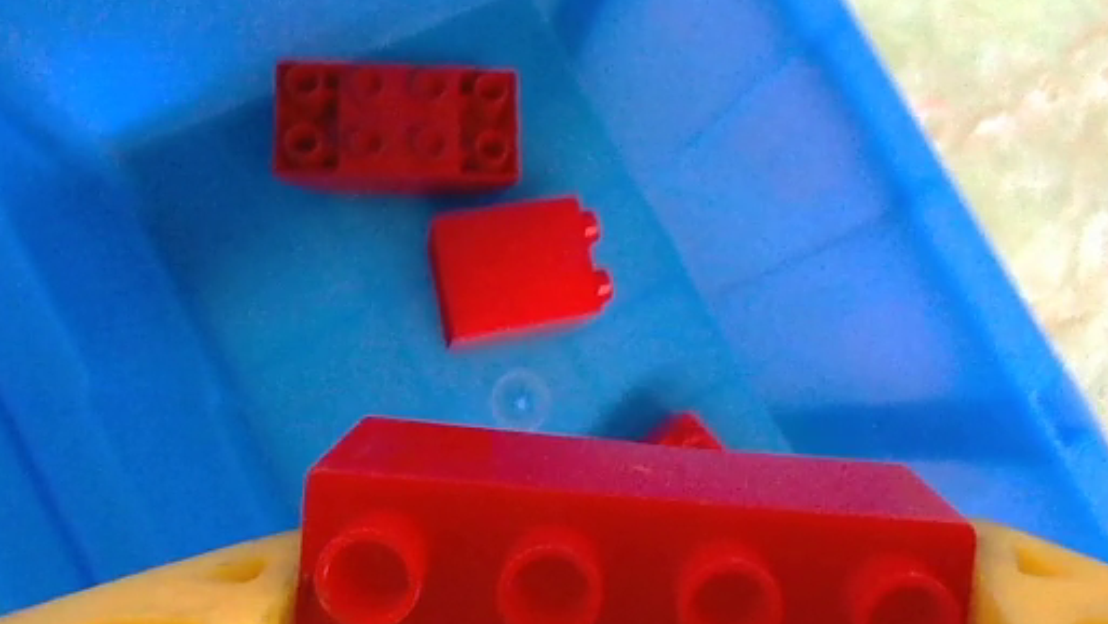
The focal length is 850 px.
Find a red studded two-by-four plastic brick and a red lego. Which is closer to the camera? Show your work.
Red studded two-by-four plastic brick: at (523, 601), depth ≈ 7.6 cm
Red lego: at (361, 126), depth ≈ 22.3 cm
Compare the depths: 7.6 < 22.3
Closer: red studded two-by-four plastic brick
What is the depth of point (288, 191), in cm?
23.6
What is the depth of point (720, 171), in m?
0.215
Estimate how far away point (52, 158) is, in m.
0.164
